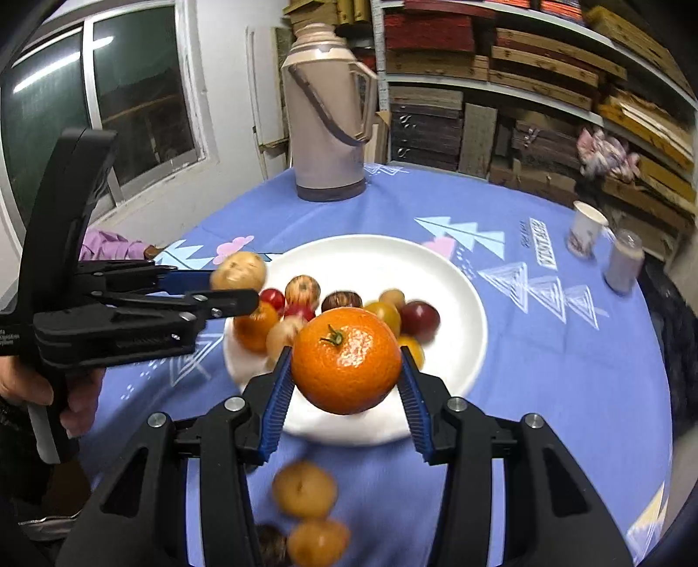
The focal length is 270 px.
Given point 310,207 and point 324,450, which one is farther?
point 310,207

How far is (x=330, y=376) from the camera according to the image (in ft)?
0.289

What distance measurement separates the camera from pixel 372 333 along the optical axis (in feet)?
0.323

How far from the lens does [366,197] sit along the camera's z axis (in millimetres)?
531

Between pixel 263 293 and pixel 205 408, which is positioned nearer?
pixel 205 408

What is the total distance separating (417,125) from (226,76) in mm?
1092

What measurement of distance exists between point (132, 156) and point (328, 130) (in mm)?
1204

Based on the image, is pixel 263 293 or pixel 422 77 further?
pixel 422 77

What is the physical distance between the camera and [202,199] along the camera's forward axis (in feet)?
4.127

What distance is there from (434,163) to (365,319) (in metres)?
1.466

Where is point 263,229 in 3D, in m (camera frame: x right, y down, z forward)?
(-0.150, -0.106, 0.468)

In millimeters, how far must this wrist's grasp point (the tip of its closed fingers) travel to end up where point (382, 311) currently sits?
87

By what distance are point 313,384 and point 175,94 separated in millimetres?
1634

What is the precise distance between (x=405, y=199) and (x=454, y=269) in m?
0.274

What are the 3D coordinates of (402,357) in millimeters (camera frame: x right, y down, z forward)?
(24, 29, 106)

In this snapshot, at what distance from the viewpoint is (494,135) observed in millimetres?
1074

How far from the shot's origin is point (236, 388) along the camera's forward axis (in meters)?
0.233

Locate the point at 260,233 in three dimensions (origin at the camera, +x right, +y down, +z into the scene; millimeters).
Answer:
(-151, -97, 456)

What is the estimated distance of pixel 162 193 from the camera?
3.420 feet

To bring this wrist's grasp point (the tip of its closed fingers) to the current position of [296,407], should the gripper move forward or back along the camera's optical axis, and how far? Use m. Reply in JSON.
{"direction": "forward", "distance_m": 0.080}

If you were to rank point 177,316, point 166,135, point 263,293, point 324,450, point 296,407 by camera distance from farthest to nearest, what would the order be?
point 166,135 > point 263,293 > point 296,407 > point 324,450 > point 177,316

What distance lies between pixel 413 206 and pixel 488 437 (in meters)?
0.487

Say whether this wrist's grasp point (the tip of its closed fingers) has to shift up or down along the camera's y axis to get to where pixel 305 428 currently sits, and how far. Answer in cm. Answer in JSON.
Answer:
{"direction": "down", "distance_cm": 6.5}

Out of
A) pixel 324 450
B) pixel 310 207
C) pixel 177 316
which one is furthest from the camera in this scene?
pixel 310 207

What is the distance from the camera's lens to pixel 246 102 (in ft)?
3.951

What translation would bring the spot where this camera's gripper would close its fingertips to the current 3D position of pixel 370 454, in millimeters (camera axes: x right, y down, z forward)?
(19, 96, 53)

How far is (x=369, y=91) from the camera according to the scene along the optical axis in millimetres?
402
